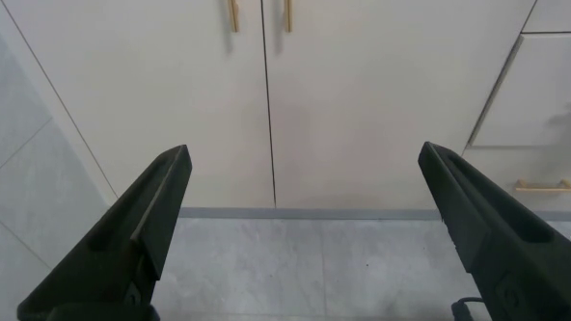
(1) how far is it point (266, 258) to the cabinet doors @ (363, 96)
Roughly is fine.
Solution: 0.50 meters
(2) What is the direct line distance between point (347, 263) and point (281, 48)? Roughly is fine.
Solution: 0.57 meters
(3) For this image, determine the depth of the cabinet doors @ (363, 96). Roughly is fine.
Solution: 0.59 meters
(4) Point (13, 66) from point (151, 46), distance? Roughly is fine.
Solution: 0.27 meters
